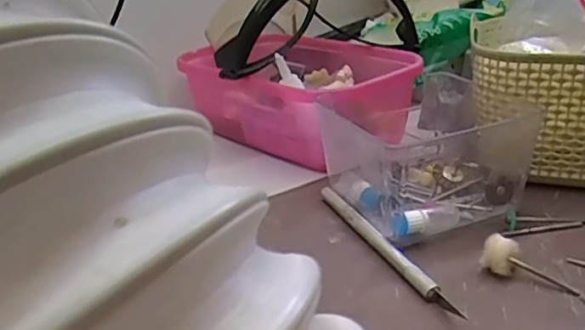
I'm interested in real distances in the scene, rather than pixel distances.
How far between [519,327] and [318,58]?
1.018 ft

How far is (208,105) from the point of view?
46.5cm

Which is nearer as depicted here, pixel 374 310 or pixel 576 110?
pixel 374 310

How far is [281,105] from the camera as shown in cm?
38.9

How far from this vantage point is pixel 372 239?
0.30m

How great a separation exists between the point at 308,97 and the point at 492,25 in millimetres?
154

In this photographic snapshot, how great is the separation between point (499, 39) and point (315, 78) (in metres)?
0.14

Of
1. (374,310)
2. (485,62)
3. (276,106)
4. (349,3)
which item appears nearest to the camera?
(374,310)

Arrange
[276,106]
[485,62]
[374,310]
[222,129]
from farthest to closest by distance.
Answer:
[222,129]
[276,106]
[485,62]
[374,310]

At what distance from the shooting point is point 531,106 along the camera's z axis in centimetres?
32.3

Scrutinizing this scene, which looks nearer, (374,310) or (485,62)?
(374,310)

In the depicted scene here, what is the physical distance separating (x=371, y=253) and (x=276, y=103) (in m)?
0.14

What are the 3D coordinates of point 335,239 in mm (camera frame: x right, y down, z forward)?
(24, 41, 313)

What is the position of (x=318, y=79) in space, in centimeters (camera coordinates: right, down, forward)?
(2.1, -7.0, 46.7)

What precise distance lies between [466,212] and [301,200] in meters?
0.10

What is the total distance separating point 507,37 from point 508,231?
0.17 m

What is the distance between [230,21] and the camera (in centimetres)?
52.5

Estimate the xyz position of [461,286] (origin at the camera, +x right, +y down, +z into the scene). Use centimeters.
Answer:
(7.9, 5.7, 26.9)

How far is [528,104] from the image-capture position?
323mm

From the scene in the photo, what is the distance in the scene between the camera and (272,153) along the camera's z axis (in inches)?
16.76

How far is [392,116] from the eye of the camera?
1.364 ft

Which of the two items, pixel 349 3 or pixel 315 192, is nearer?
pixel 315 192

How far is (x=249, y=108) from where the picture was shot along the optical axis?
0.42 metres
